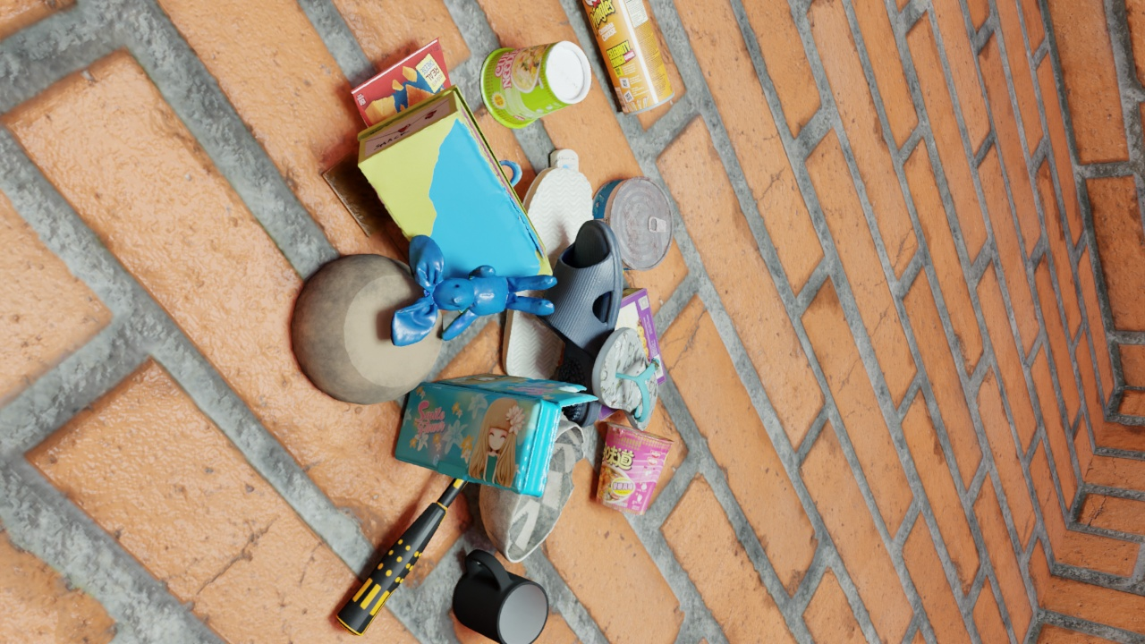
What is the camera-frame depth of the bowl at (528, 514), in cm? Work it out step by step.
Edge pixels: (483, 527), (584, 441)
Real span across the view ≈ 15.9 cm
Apparent span = sqrt((584 - 483)^2 + (527 - 441)^2) = 133 px
Focal length ≈ 820 px
Distance = focal length * real span / apparent span = 820 * 15.9 / 133 = 98.0 cm
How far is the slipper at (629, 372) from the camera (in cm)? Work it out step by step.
Edge pixels: (634, 328), (634, 427)
Real span across the view ≈ 12.3 cm
Apparent span = 427 - 328 = 99 px
Distance = focal length * real span / apparent span = 820 * 12.3 / 99 = 101.9 cm
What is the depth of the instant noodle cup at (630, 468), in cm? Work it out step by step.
Edge pixels: (641, 431), (619, 510)
Real span across the view ≈ 11.4 cm
Apparent span = sqrt((641 - 619)^2 + (510 - 431)^2) = 82 px
Distance = focal length * real span / apparent span = 820 * 11.4 / 82 = 114.0 cm
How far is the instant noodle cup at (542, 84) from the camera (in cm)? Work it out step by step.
Edge pixels: (480, 84), (590, 84)
Real span across the view ≈ 13.2 cm
Apparent span = 590 - 480 = 110 px
Distance = focal length * real span / apparent span = 820 * 13.2 / 110 = 98.4 cm
